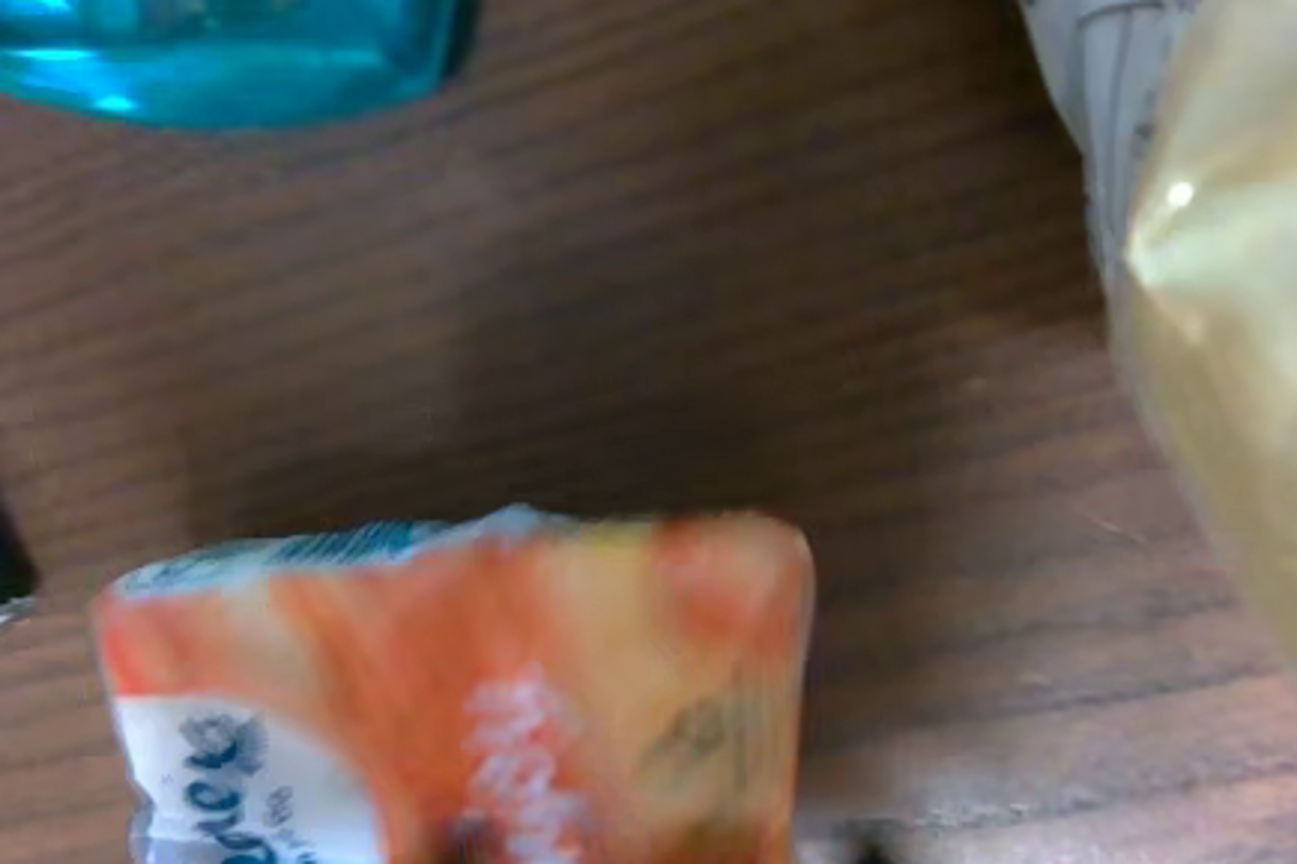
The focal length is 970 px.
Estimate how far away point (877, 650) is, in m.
0.113
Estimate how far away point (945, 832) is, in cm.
11.5
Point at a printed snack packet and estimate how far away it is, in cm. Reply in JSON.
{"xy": [515, 680], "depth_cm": 8.4}
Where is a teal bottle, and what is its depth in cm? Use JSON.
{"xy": [118, 76], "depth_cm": 10.4}
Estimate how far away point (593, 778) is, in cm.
8.3
